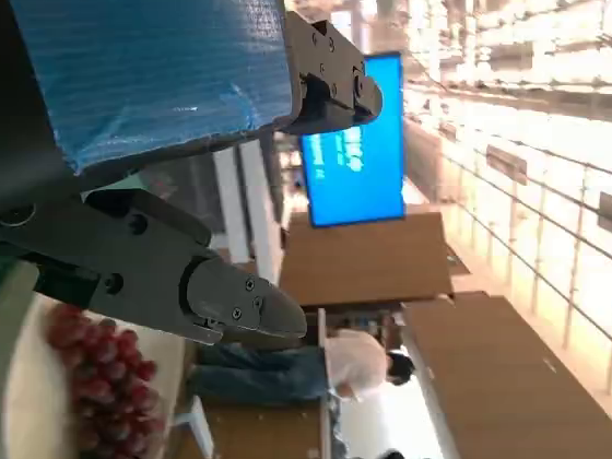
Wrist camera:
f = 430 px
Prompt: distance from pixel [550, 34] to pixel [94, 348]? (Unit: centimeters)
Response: ~441.9 centimeters.

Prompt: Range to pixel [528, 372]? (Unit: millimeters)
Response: ~2767 millimeters.

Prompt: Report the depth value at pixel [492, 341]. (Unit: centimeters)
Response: ~303.4 centimeters.

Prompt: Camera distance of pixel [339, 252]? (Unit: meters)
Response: ~3.839 meters.

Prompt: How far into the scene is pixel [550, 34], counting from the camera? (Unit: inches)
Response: ~144.4 inches.

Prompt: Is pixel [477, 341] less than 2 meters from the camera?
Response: No.

